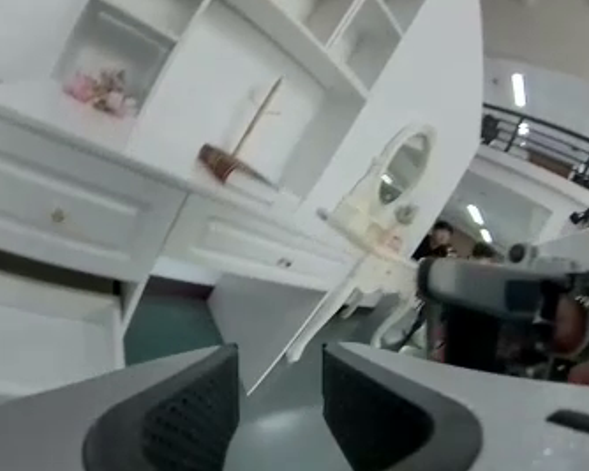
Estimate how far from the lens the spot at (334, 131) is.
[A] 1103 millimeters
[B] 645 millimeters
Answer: A
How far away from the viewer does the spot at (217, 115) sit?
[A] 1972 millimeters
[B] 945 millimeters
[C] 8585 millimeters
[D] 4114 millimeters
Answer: B
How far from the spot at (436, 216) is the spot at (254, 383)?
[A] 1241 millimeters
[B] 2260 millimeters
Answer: B
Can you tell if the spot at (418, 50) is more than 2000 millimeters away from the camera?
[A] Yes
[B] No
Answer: B
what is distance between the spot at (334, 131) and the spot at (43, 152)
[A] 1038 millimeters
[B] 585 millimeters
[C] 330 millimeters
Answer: A
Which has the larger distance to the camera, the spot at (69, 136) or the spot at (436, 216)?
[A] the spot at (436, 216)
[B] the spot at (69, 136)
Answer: A
